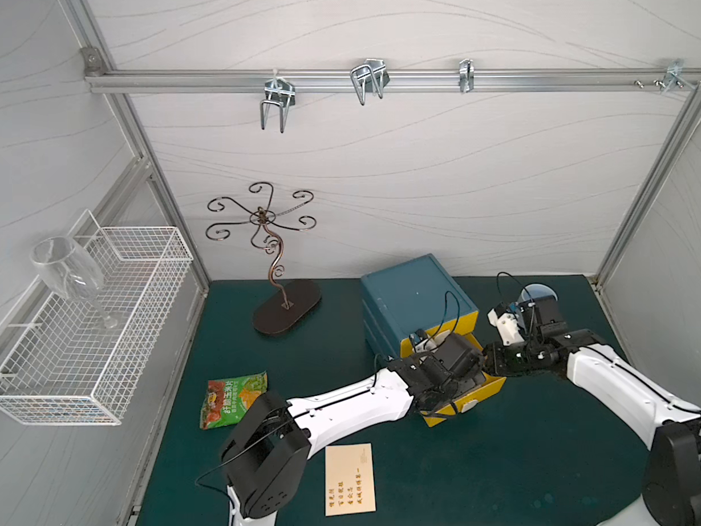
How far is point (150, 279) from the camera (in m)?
0.69
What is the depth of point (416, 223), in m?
1.12
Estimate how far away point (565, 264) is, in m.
1.23
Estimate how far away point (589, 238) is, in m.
1.17
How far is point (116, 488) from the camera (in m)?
0.86
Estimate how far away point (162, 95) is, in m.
0.86
